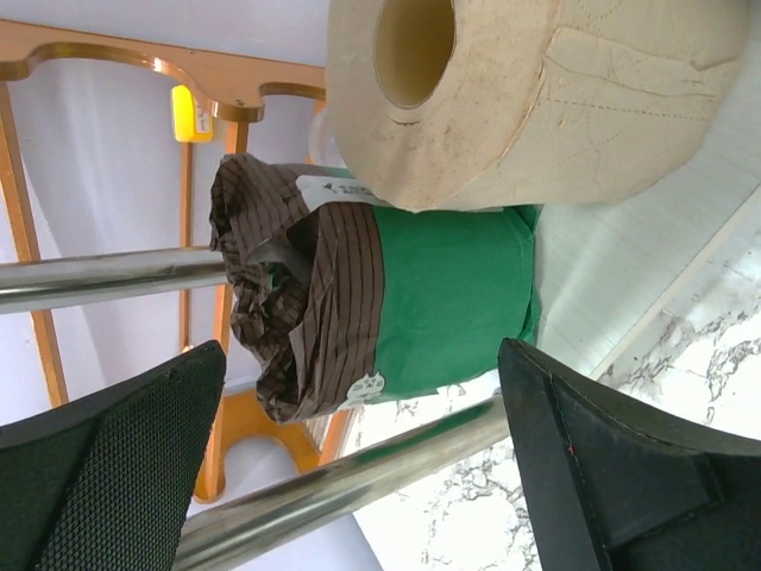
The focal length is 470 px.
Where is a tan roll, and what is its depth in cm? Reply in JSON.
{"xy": [536, 95], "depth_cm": 11.5}
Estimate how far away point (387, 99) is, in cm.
16.1
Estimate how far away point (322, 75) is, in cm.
43.3
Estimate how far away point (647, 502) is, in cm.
6.7
